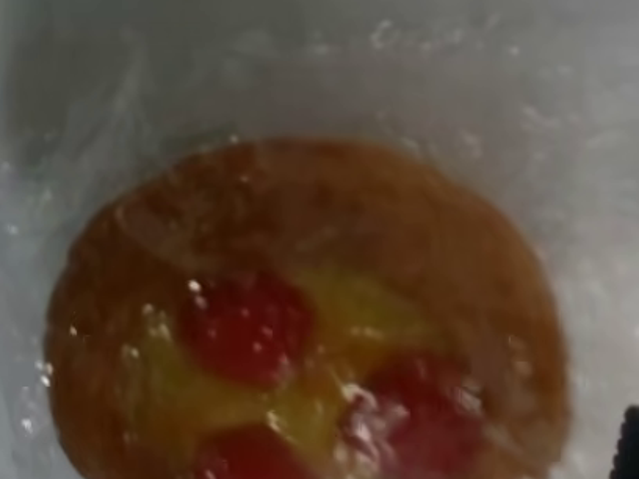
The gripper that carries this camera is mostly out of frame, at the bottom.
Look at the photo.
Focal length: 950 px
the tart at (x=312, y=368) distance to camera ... 5 in
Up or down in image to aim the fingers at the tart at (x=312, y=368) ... up
